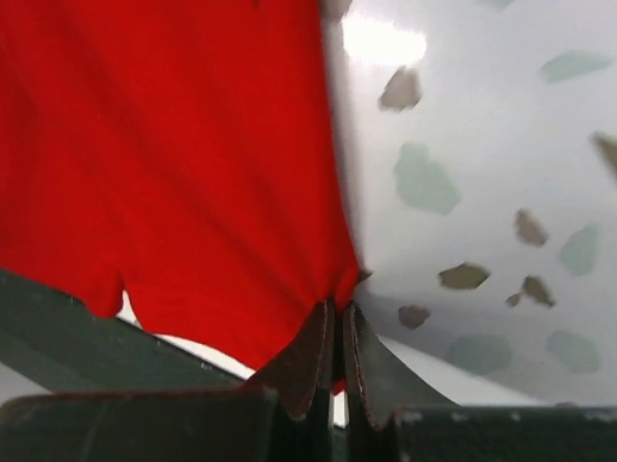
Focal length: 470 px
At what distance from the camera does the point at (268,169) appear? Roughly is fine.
5 inches from the camera.
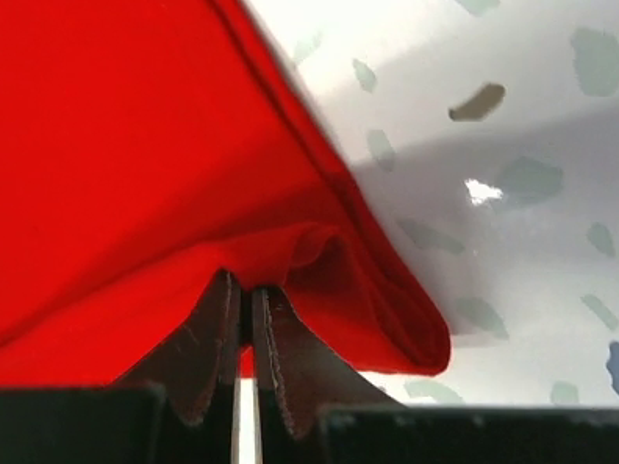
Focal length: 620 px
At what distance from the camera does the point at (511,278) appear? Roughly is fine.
6 inches from the camera.
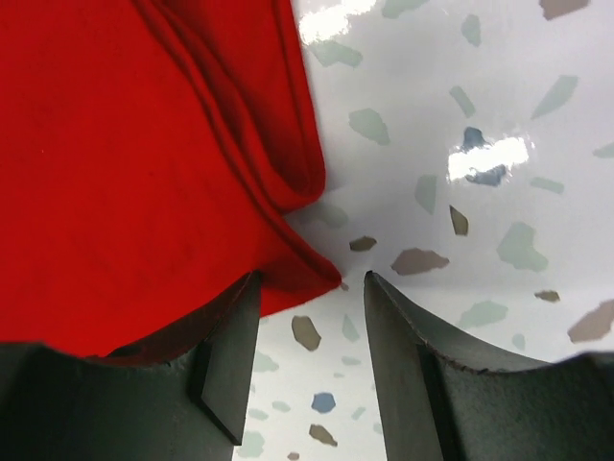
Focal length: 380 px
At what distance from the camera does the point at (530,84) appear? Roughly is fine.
4 inches from the camera.
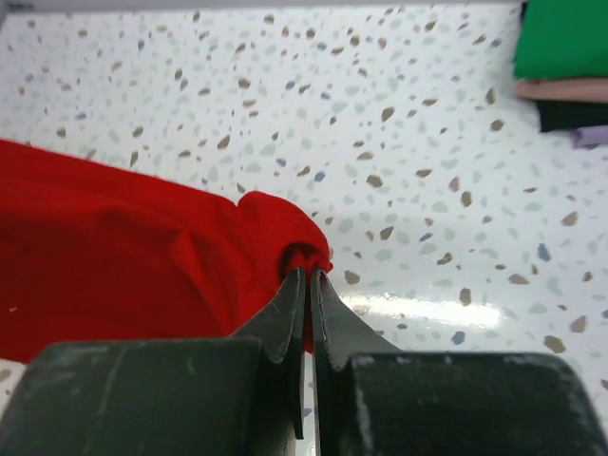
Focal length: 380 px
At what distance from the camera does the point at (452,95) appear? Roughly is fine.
20 inches from the camera.
